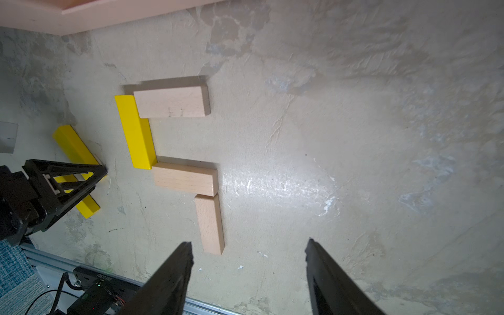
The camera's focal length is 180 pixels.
* **TCP line-up move for the pale natural-wood rectangular plank @ (177, 102) (centimetres):** 8.1 to the left; 5.1 up
* **end effector tip to the laid yellow plank @ (72, 146) distance (centimetres):** 32.2
* **finger-to-pale wood block @ (207, 204) gap (centimetres):** 14.9
